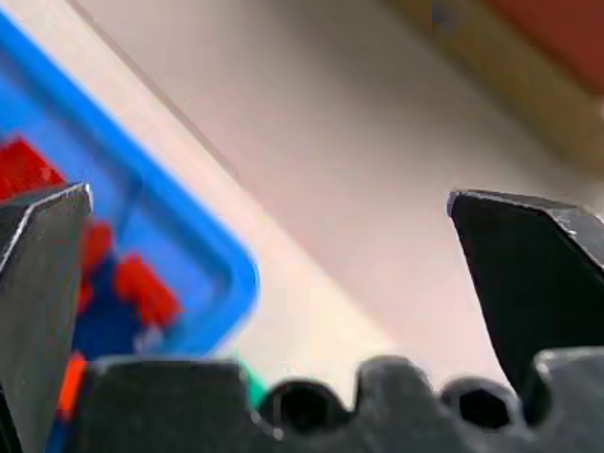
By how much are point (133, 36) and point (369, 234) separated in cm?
15.9

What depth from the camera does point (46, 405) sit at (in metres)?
0.07

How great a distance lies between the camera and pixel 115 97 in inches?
10.73

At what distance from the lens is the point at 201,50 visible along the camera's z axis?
0.32 meters

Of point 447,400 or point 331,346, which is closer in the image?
point 447,400

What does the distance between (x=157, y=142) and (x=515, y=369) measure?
0.21 meters

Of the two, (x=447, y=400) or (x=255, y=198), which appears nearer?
(x=447, y=400)

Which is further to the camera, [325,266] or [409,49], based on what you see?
[409,49]

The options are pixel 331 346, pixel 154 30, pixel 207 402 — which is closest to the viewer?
pixel 207 402

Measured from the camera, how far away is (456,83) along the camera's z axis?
14.24 inches

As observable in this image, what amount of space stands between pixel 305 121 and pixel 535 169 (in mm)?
135

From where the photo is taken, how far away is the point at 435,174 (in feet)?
1.08

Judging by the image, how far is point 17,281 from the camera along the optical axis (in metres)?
0.07

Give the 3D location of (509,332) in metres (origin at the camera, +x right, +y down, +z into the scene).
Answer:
(0.030, 0.015, 0.091)

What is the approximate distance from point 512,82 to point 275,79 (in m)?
0.14

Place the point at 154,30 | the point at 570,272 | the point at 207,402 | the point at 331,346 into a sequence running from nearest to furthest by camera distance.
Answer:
the point at 207,402 < the point at 570,272 < the point at 331,346 < the point at 154,30

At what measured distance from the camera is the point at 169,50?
1.009 feet

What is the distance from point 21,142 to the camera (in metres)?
0.21

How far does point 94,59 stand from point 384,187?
0.16 metres

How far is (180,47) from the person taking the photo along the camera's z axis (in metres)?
0.31

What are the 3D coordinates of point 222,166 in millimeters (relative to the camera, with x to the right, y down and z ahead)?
(-39, -29, 286)

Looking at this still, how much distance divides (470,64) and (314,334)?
199mm

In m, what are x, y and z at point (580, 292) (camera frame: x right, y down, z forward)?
(0.032, 0.007, 0.073)
